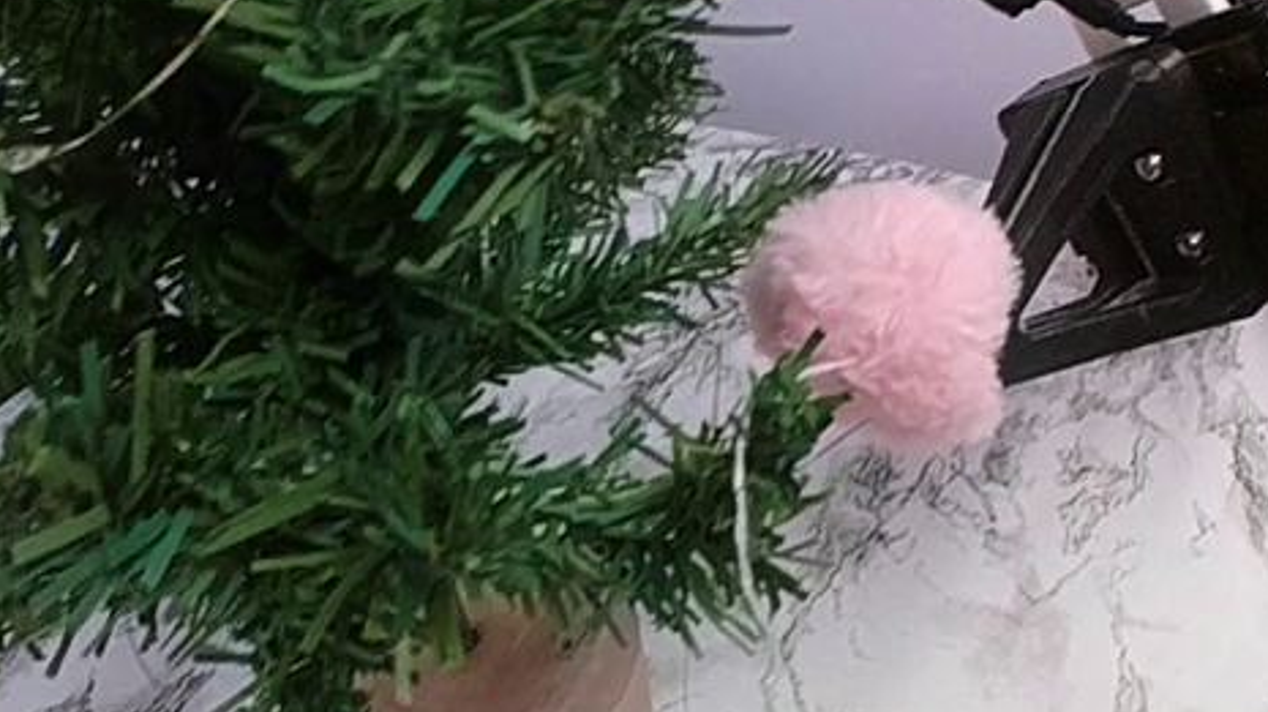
Please work out how wide the fluffy pink pom-pom @ (x=901, y=271) is. -> 5.3 centimetres
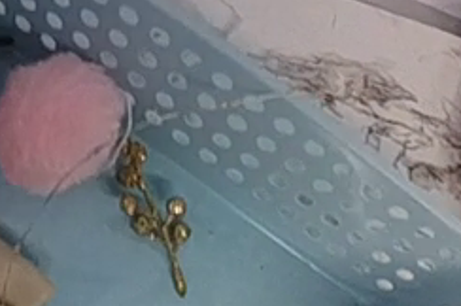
Please work out how wide the pink pompom @ (x=55, y=121) is. -> 5.1 centimetres
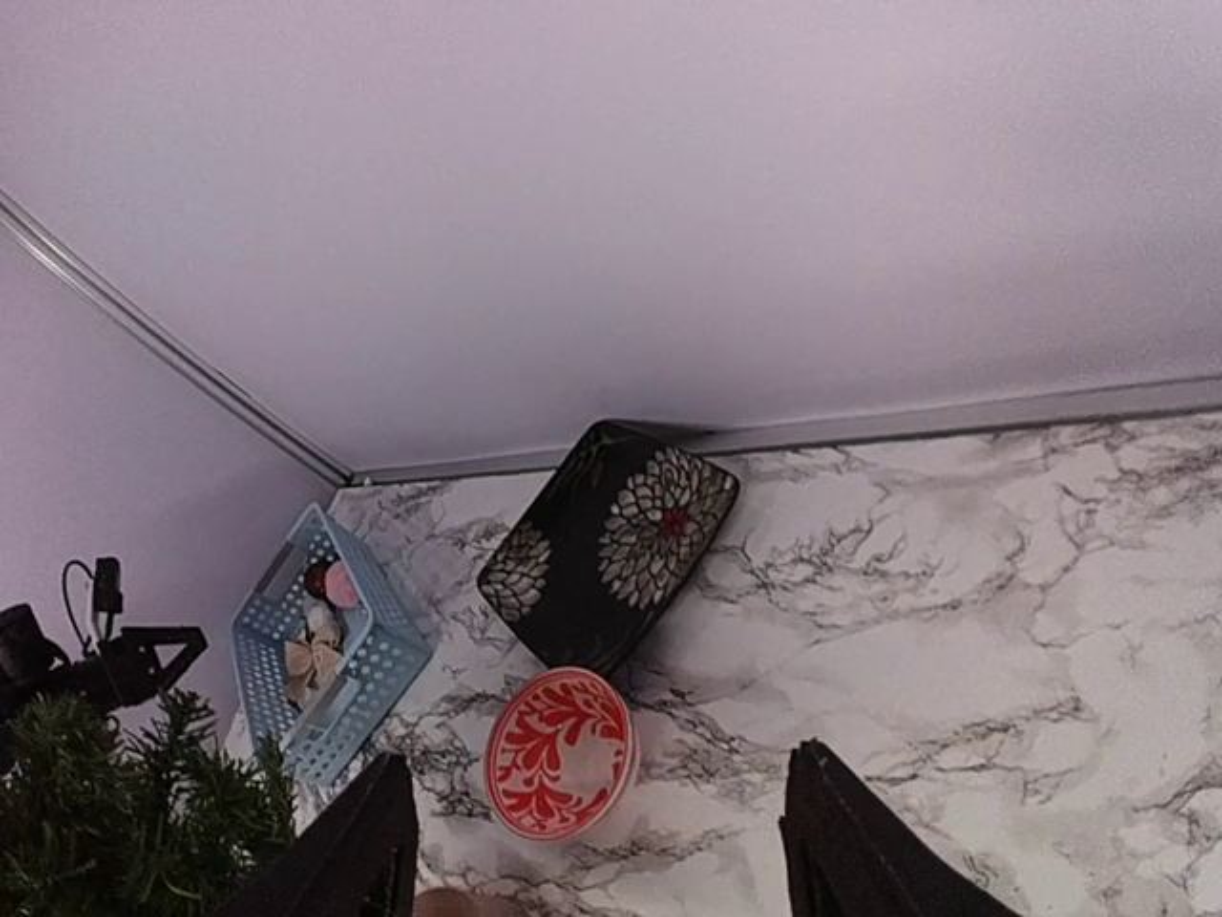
Please work out how wide the dark flowered square plate @ (x=587, y=572) is. -> 19.6 centimetres
